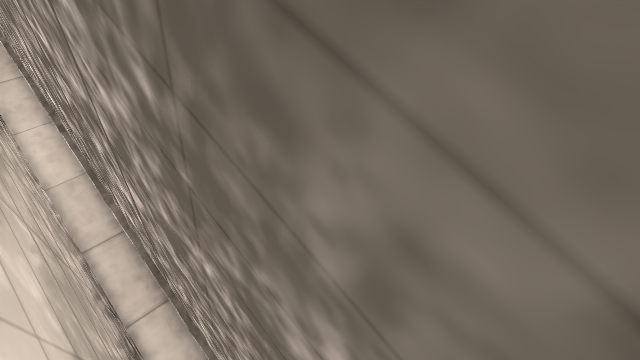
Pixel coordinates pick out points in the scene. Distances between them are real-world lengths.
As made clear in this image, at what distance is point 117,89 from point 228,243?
187 millimetres

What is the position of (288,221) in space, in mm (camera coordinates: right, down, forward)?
(-16, 21, 190)

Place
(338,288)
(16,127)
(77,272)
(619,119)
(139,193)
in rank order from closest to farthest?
1. (619,119)
2. (338,288)
3. (139,193)
4. (77,272)
5. (16,127)

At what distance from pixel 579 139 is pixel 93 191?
1.55 m

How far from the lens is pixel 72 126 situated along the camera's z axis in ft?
3.45

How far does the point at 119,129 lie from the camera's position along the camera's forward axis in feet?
1.50

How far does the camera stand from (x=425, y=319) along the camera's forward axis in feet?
0.45

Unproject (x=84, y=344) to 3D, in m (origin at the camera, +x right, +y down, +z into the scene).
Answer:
(-0.310, 0.217, 0.486)

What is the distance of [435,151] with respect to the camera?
9.5cm

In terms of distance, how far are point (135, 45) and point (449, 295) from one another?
0.24 meters

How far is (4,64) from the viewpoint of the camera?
1594 mm

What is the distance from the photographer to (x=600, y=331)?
84 millimetres

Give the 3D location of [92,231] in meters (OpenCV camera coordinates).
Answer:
(-0.781, 0.177, 1.268)

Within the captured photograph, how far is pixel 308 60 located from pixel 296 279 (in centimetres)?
14.6

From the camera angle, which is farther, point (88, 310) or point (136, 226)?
point (136, 226)

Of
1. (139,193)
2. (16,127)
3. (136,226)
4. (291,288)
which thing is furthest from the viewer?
(16,127)

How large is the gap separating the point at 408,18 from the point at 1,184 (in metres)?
0.75

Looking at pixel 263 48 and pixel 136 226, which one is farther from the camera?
pixel 136 226

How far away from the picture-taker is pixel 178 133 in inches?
10.51

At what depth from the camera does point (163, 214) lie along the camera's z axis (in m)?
0.52

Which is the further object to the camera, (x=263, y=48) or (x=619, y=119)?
(x=263, y=48)

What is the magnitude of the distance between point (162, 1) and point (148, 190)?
1.276 feet

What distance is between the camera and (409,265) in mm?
128
